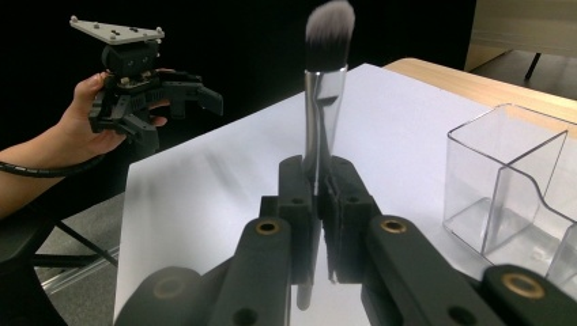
line length the organizer at (510, 189) to pixel (117, 213) (inches) = 69.2
pixel (117, 213) depth (from camera) (inches) = 61.8
farther item, pixel (380, 101) vs the brush at (325, 102) = pixel (380, 101)
depth at the organizer at (510, 189) (inches) = 7.1
